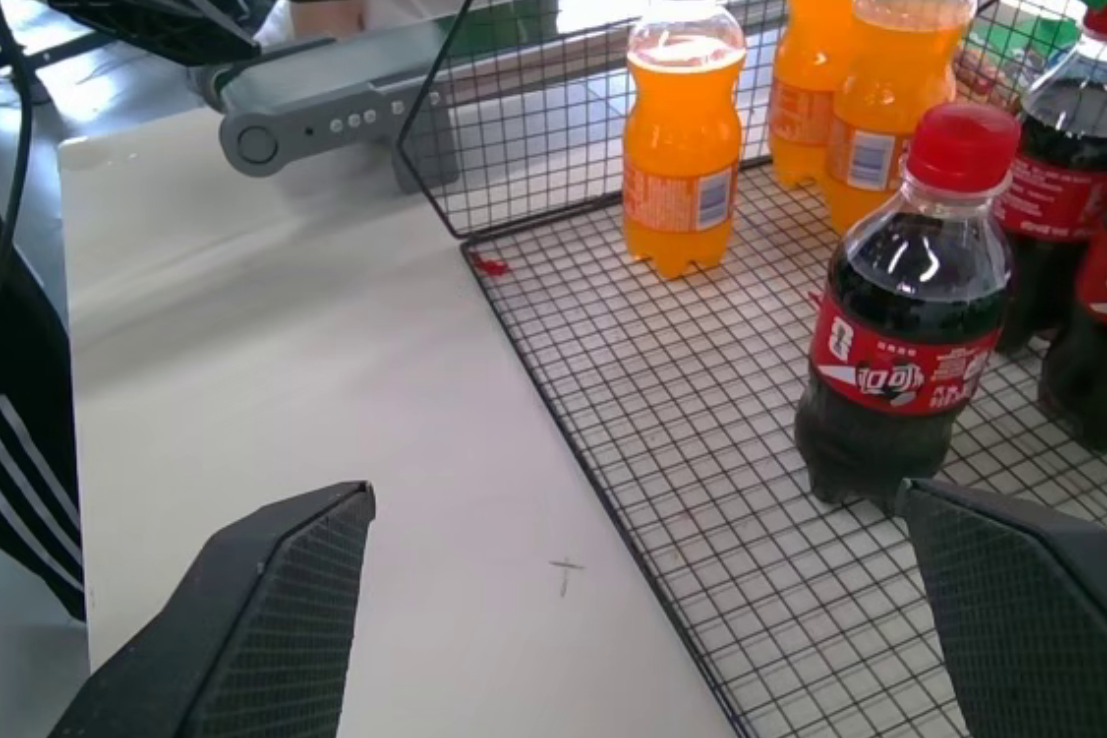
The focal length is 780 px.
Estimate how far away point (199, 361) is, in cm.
41.7
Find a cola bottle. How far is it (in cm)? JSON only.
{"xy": [909, 319], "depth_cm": 25.3}
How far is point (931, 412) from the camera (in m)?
0.277
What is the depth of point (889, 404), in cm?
27.7
